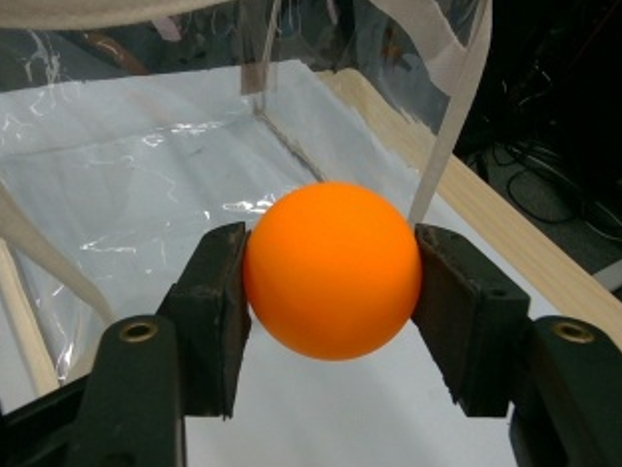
Input: Looking at this photo, what's the depth of the spot at pixel (x=56, y=102)?
Output: 352 millimeters.
Input: Farther one, the spot at pixel (x=14, y=112) or the spot at pixel (x=539, y=212)?
Output: The spot at pixel (x=539, y=212).
Input: Tell me the distance from the viewpoint to the spot at pixel (x=94, y=80).
Output: 380 millimeters.
